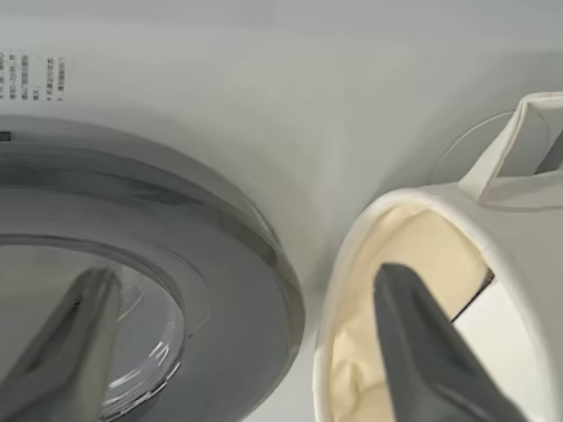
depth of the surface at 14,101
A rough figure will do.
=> 36 centimetres
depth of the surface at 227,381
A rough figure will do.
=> 60 centimetres
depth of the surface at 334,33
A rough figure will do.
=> 40 centimetres
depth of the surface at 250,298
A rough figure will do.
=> 50 centimetres
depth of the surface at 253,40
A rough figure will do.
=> 38 centimetres
